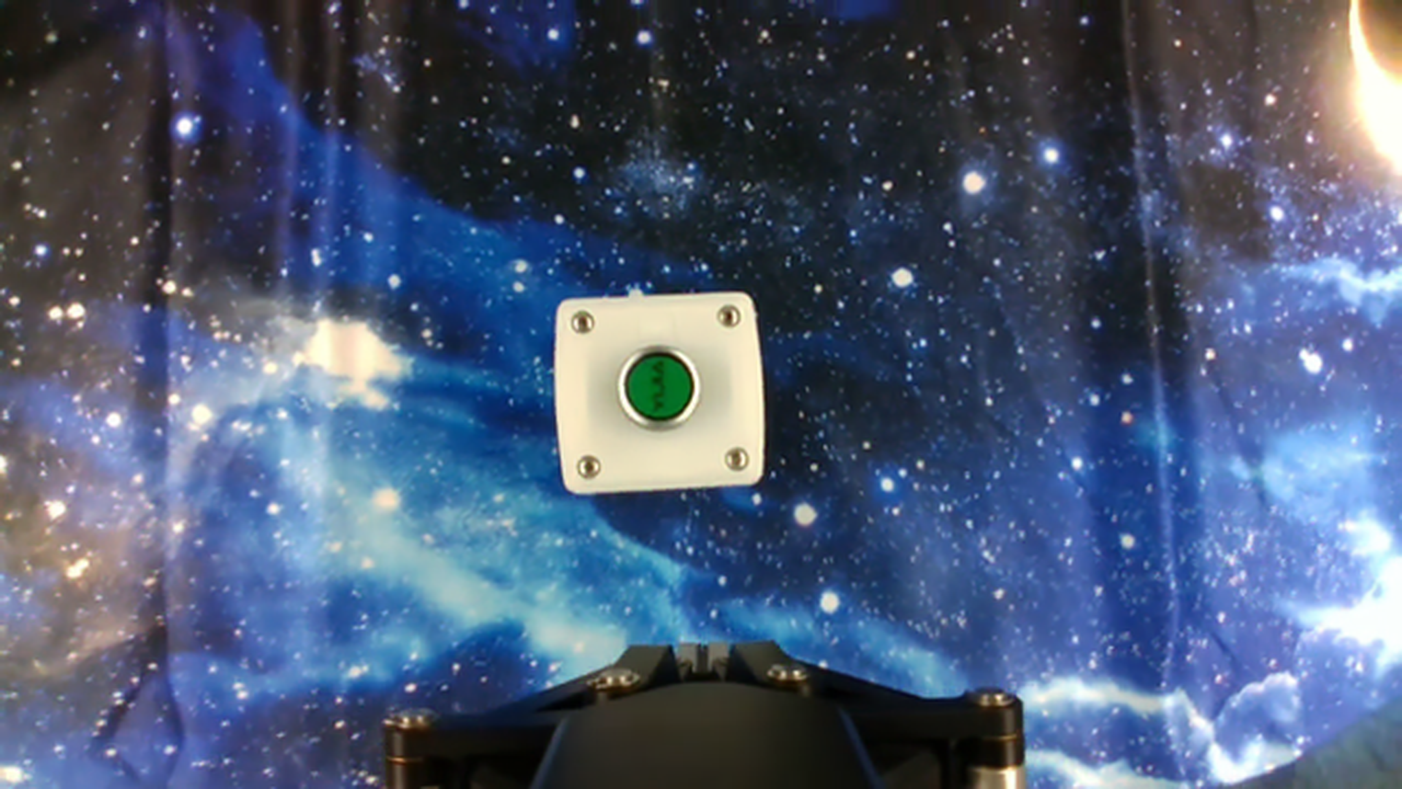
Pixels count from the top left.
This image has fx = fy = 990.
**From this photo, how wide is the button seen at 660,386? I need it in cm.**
My estimate is 2.6 cm.

